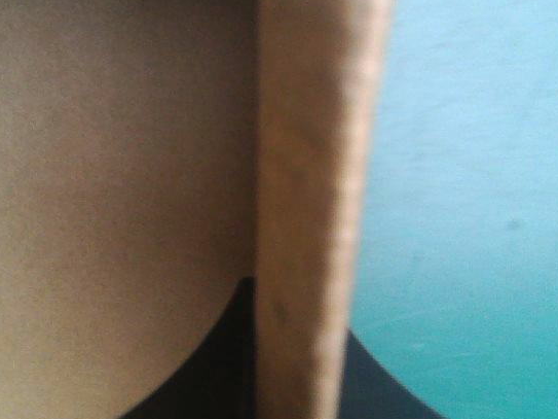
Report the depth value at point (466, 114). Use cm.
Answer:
Around 17.3 centimetres.
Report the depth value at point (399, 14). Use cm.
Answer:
16.0 centimetres, roughly.
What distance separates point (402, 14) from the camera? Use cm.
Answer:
Point (402, 14) sits about 16.0 centimetres away.
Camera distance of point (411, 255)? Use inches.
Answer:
Its depth is about 7.2 inches.
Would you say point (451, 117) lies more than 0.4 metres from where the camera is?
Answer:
no
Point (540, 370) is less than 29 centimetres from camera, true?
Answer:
yes
